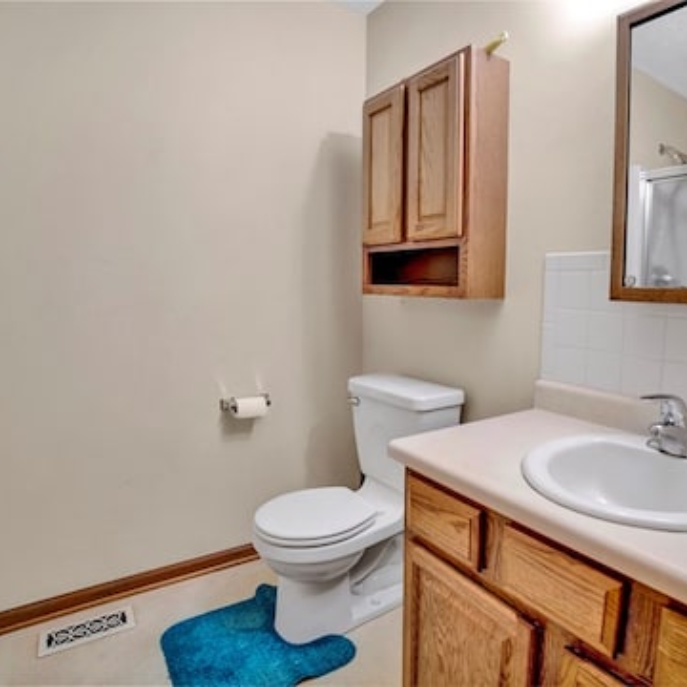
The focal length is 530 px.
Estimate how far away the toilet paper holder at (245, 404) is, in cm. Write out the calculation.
Edges: (220, 409), (271, 403)
Physical size ~ 19.8 cm
Size in the image = sqrt((271 - 220)**2 + (409 - 403)**2) = 51 px
Depth = focal length * physical size / size in the image = 530 * 19.8 / 51 = 205.8 cm
